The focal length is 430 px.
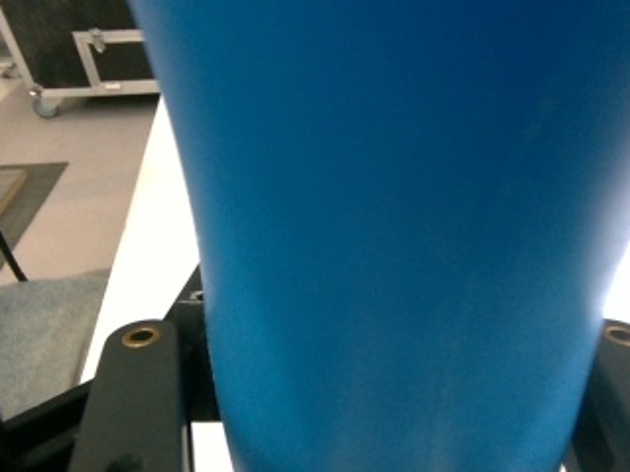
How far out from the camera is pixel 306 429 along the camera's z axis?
2.48 inches

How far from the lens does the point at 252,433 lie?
0.228 ft

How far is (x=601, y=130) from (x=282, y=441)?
0.059 m

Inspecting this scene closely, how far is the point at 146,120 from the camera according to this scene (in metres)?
1.820

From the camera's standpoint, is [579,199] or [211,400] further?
[211,400]

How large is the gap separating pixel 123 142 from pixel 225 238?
183.6 centimetres

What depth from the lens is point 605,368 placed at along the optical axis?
0.226 ft

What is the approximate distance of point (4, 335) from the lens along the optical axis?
1.033 feet

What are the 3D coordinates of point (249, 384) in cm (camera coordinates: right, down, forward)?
(-1.0, 2.3, 6.5)

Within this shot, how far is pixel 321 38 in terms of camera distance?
0.123ft

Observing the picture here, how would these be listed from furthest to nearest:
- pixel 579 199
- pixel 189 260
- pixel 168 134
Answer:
1. pixel 168 134
2. pixel 189 260
3. pixel 579 199

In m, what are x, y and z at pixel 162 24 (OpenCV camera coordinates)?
(-0.016, -0.022, 0.044)

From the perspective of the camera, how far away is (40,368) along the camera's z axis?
1.014 ft

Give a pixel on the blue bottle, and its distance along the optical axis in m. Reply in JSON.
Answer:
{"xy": [390, 225], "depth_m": 0.045}

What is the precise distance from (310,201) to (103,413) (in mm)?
43

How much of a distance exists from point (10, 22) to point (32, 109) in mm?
399

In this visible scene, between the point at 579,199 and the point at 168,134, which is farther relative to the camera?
the point at 168,134

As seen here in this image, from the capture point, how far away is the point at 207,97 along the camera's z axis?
1.76 inches
